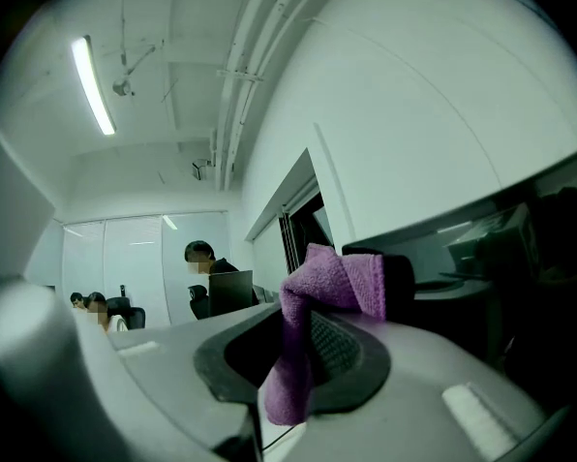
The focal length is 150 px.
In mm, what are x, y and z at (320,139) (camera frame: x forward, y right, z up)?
(650, 158, 452)

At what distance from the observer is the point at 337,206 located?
0.589 meters

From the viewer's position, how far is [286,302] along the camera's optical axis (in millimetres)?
94

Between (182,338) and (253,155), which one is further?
(253,155)

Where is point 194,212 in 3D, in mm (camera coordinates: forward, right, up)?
(2536, -1803, 349)

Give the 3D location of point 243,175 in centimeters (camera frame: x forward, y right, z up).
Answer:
(263.0, -85.5, 104.3)

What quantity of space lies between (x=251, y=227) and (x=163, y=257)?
172.4 centimetres

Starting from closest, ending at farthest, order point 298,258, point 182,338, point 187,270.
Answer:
point 182,338, point 298,258, point 187,270

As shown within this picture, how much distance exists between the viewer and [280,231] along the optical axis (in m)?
1.563

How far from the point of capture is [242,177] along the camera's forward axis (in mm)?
2854

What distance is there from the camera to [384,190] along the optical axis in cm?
41.3

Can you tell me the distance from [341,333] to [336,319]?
0.012 meters

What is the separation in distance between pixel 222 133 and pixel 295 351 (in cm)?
214.6

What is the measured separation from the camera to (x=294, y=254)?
1404mm

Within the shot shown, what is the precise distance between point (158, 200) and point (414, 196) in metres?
3.512

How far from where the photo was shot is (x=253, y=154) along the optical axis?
191.1 centimetres

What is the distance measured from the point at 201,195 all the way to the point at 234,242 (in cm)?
118.3

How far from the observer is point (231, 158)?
205.1 cm

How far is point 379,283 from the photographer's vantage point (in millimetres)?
75

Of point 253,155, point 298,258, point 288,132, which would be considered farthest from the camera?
point 253,155

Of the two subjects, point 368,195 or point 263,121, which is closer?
point 368,195

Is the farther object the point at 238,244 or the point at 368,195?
the point at 238,244

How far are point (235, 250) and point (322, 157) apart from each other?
2441 mm
